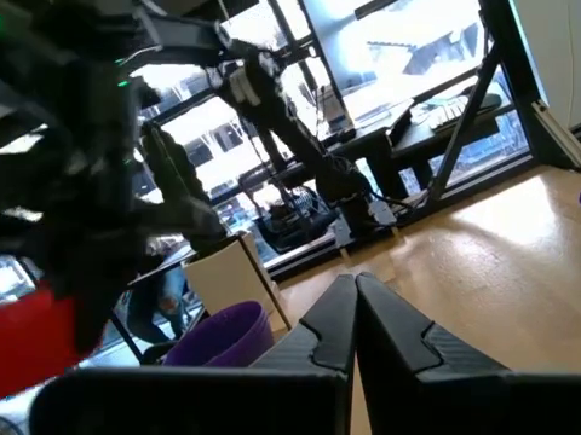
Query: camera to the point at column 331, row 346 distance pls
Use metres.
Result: Approximately 0.063 metres.
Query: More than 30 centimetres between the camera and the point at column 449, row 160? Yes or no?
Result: Yes
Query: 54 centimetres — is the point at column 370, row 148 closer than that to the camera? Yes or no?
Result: No
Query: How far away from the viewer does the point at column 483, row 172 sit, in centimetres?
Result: Estimated at 75.7 centimetres.
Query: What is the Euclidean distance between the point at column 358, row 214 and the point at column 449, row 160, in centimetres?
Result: About 20.1 centimetres apart.
